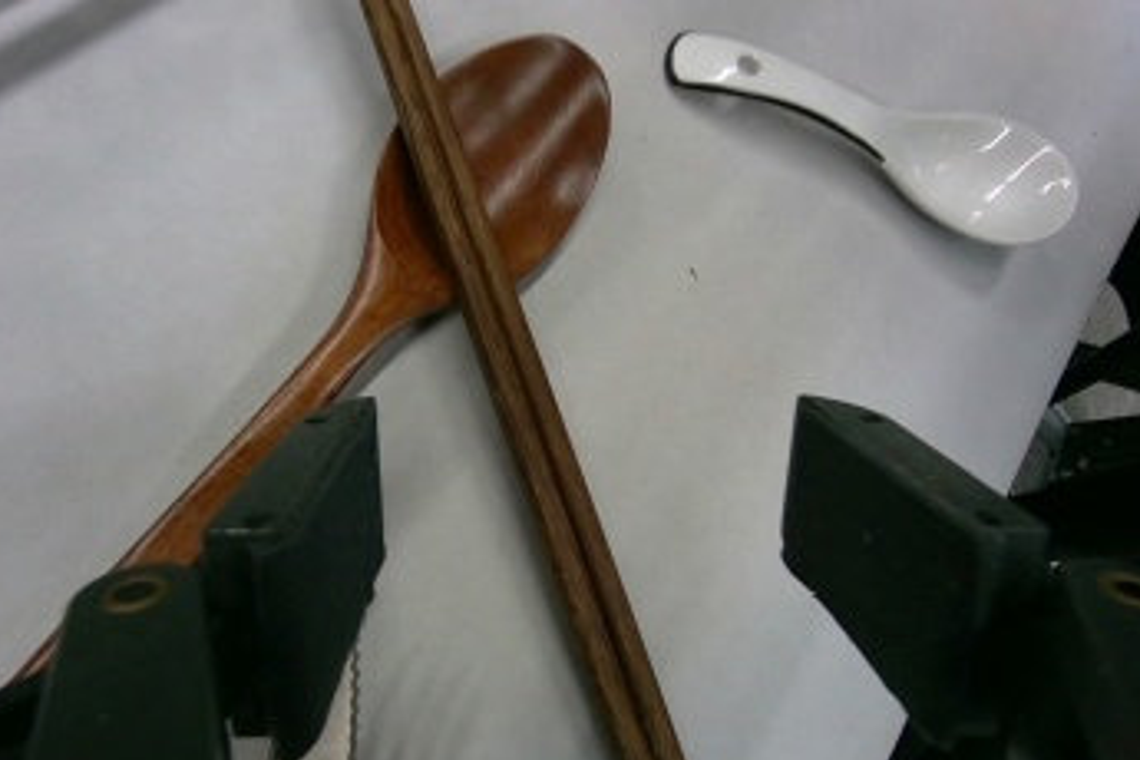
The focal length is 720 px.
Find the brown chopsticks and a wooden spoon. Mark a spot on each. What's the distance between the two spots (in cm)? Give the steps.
Brown chopsticks: at (490, 315), depth ≈ 14.3 cm
Wooden spoon: at (490, 150), depth ≈ 14.6 cm
Difference in the image plane ≈ 3.4 cm
Depth difference = 14.6 - 14.3 = 0.3 cm
Total distance = √(difference in the image plane² + depth difference²) = √(3.4² + 0.3²) = 3.4 cm
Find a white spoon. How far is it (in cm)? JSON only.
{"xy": [900, 140], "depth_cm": 20.7}
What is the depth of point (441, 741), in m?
0.139
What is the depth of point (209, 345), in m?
0.134
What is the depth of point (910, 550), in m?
0.076
